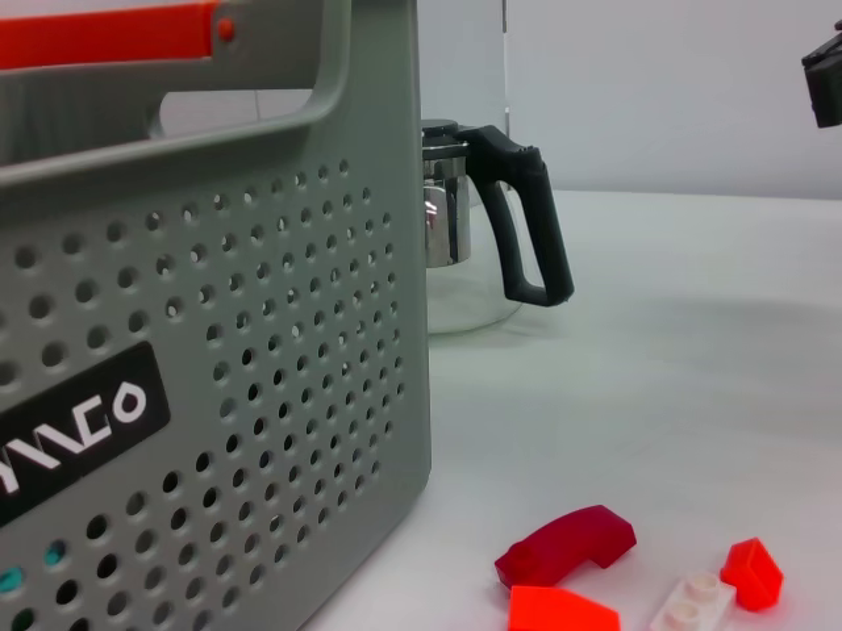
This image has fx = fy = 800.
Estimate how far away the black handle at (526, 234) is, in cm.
45.8
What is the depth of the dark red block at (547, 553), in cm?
28.6
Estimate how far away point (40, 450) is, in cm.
16.3
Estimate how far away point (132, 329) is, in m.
0.18
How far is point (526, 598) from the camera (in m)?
0.24
